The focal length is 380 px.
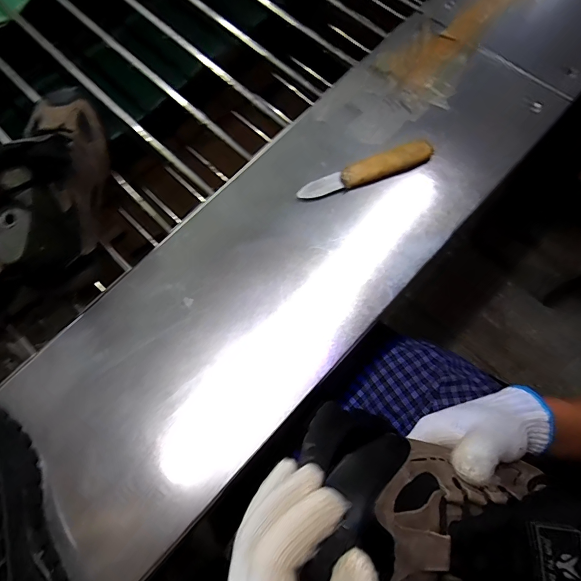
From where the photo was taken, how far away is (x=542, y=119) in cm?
46.4

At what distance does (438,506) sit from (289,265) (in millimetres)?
255

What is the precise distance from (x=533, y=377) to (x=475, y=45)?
0.934 metres

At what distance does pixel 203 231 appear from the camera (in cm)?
42.6

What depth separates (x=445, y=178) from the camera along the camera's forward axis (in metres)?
0.438

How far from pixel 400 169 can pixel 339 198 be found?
7.7 cm

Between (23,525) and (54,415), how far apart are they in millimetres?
92

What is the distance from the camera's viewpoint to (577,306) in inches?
44.09

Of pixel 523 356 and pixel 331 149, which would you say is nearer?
pixel 331 149

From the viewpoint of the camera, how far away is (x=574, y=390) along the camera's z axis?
3.497ft

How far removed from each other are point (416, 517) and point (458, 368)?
0.311 m

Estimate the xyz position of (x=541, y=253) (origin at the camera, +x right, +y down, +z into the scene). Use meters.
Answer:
(0.758, -0.113, 1.154)

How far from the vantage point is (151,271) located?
1.390 feet

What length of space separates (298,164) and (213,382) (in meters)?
0.267

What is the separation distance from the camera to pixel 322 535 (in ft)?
0.693

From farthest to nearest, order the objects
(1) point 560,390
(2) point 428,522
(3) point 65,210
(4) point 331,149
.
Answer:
(1) point 560,390 > (4) point 331,149 > (3) point 65,210 > (2) point 428,522

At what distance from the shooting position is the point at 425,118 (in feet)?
1.521

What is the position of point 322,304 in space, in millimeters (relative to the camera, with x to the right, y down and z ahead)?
(34, 15, 398)

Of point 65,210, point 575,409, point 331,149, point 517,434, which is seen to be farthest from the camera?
point 331,149

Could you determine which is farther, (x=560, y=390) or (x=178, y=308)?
(x=560, y=390)

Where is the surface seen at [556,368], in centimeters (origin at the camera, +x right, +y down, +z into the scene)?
(75.8, 22.2, 108.8)

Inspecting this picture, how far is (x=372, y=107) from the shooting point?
1.532 feet
